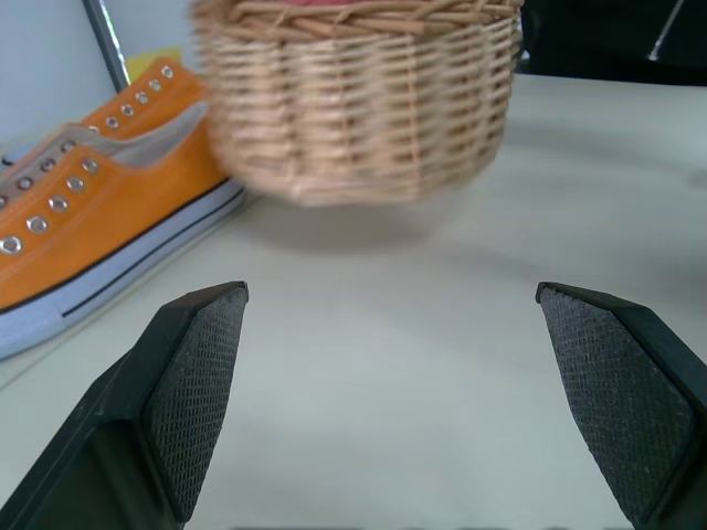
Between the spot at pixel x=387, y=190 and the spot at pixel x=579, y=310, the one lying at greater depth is the spot at pixel x=387, y=190.
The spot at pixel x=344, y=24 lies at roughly 0.20 m from the camera.
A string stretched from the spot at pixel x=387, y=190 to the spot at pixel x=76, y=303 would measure 0.20 m.
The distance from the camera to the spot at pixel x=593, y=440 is 0.08 m.
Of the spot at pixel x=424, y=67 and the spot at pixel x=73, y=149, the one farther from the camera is the spot at pixel x=73, y=149.
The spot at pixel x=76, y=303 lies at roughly 0.26 m from the camera.
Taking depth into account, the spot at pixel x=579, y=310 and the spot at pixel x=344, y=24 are 0.17 m apart.
